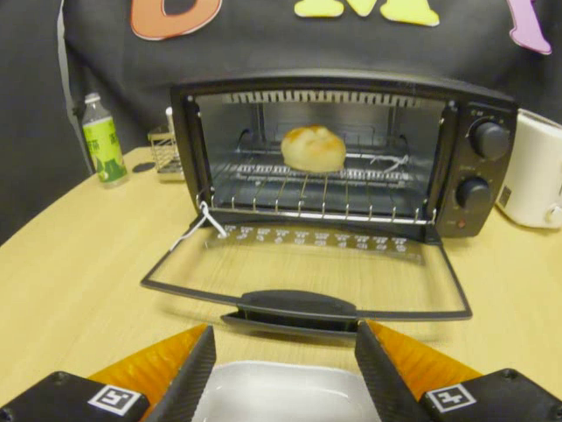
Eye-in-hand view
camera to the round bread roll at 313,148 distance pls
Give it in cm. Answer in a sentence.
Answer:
Looking through the camera, the round bread roll at 313,148 is about 27.8 cm away.
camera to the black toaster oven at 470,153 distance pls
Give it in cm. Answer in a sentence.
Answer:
Looking through the camera, the black toaster oven at 470,153 is about 20.9 cm away.
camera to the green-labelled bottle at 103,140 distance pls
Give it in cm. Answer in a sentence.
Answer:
Looking through the camera, the green-labelled bottle at 103,140 is about 39.5 cm away.
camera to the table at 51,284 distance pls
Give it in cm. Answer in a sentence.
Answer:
Looking through the camera, the table at 51,284 is about 21.8 cm away.
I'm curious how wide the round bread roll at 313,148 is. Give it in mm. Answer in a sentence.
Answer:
To fit around the round bread roll at 313,148, the fingers should spread 68 mm.
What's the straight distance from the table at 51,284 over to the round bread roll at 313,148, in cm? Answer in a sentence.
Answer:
The estimated distance from the round bread roll at 313,148 to the table at 51,284 is 33.7 cm.
